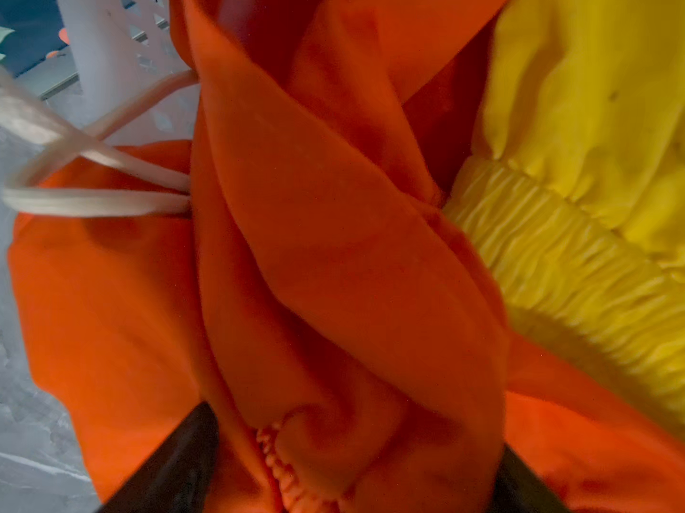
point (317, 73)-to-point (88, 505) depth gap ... 6.9 in
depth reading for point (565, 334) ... 3.3 in
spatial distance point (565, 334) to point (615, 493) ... 1.7 in
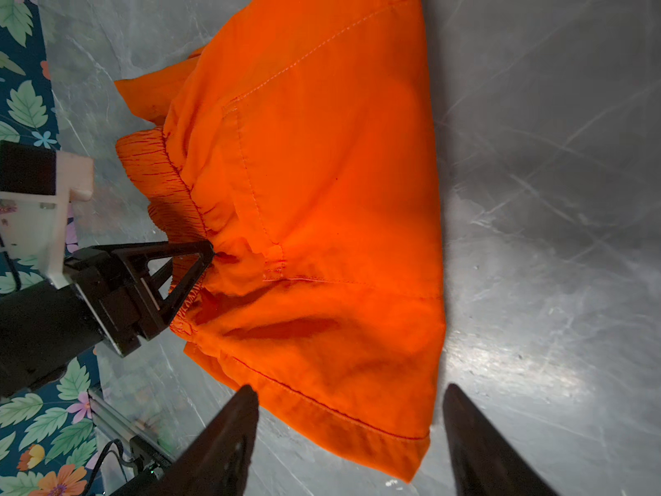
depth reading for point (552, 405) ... 5.5 in
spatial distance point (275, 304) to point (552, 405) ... 6.8 in
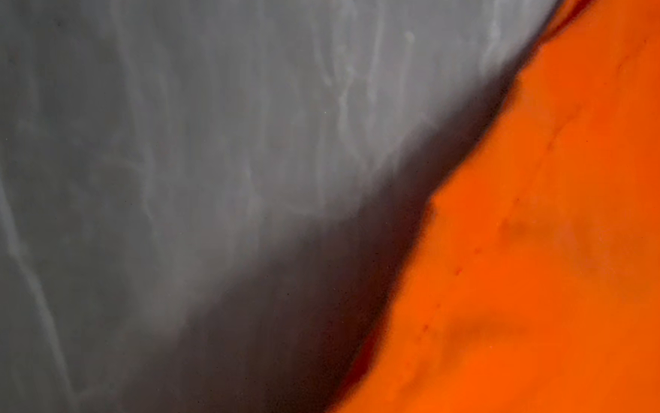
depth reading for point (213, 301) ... 3.6 in
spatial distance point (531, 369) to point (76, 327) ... 5.1 in
